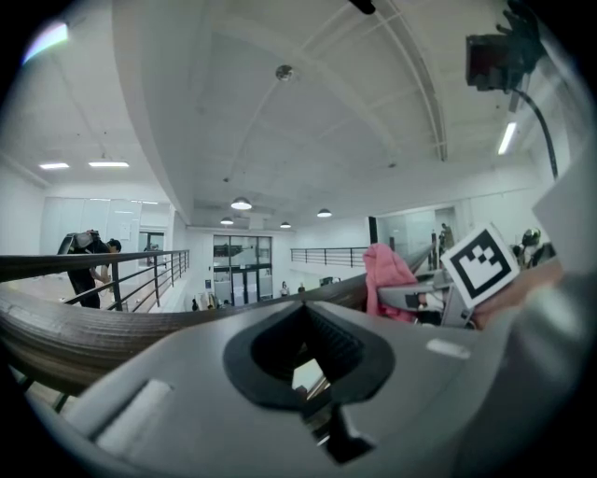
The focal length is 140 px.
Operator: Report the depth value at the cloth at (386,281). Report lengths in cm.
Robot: Maybe 19.2cm.
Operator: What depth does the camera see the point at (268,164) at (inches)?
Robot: Somewhere near 153.7in.
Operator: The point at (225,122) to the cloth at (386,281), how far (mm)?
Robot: Roughly 3499mm in a straight line.
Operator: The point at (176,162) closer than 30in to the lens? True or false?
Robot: false
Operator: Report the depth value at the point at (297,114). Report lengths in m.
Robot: 2.288m, roughly.
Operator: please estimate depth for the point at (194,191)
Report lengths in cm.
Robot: Close to 457.2cm.
